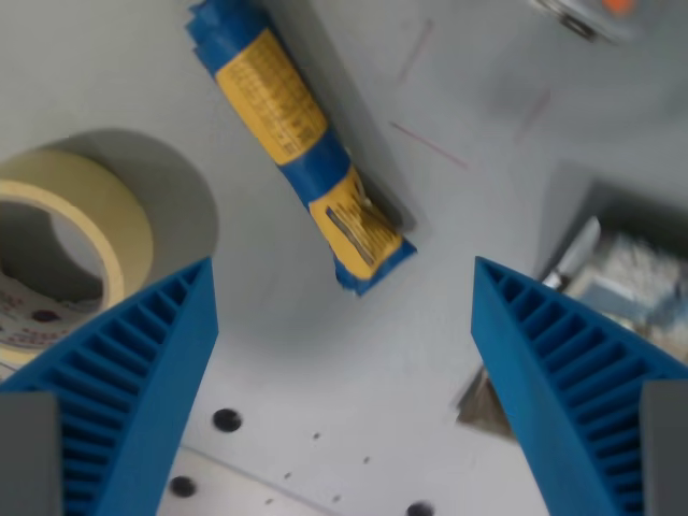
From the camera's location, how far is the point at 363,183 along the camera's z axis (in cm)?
33.2

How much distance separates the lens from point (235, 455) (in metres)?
0.406

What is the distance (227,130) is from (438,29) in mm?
111

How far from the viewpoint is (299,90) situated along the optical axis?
0.287 meters

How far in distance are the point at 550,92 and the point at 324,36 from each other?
11.1 cm

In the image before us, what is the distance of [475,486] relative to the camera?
0.414 metres

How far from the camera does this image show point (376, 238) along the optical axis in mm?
313

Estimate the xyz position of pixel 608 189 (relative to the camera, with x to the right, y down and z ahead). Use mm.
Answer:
(133, -38, 332)

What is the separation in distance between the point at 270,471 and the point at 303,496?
29 millimetres

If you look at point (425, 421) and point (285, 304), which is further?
point (425, 421)

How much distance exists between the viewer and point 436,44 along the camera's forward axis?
304mm

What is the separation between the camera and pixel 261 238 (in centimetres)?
34.5

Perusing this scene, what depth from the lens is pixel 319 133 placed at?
293mm

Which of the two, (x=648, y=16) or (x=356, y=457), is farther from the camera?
(x=356, y=457)

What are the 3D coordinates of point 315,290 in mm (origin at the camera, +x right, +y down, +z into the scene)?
(-18, 14, 358)

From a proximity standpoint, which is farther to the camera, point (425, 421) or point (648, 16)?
point (425, 421)

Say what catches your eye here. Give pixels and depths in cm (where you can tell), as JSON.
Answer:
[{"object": "tape roll", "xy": [65, 231]}, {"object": "rolled blue plastic bag", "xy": [299, 140], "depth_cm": 28.9}, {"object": "grey bench", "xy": [356, 344], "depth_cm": 37.2}]
